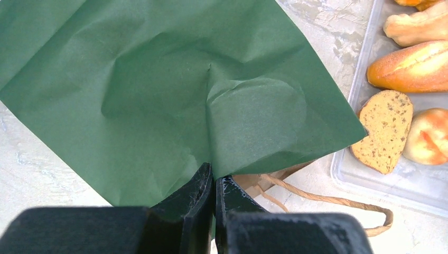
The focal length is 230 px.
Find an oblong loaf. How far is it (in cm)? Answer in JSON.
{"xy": [411, 71], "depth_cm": 28.8}
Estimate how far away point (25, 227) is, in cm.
3.1
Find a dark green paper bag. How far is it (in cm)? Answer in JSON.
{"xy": [156, 87], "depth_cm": 18.2}
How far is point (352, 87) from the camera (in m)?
0.328
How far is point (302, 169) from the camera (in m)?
0.322
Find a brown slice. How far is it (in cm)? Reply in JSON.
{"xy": [386, 111], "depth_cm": 30.6}
